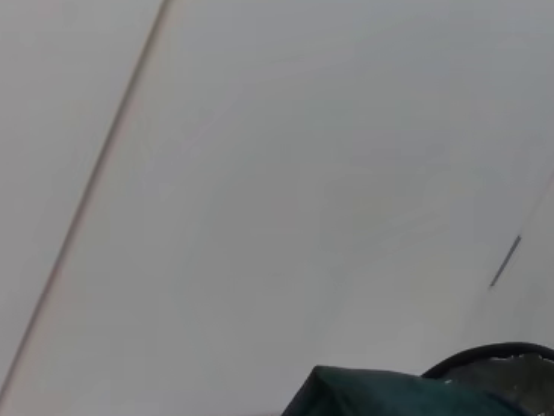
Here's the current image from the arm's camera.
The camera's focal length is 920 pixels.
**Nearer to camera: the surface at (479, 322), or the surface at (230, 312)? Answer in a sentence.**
In the comparison between the surface at (479, 322) and the surface at (230, 312), the closer to the camera is the surface at (230, 312).

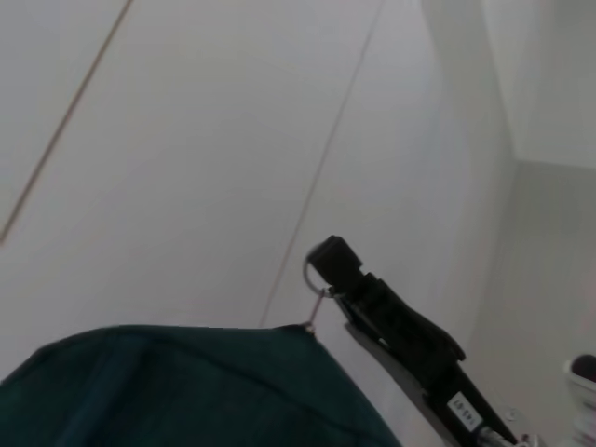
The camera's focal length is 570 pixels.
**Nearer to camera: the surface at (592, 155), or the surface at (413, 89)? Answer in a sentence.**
In the comparison between the surface at (592, 155) and the surface at (413, 89), the closer to the camera is the surface at (413, 89).

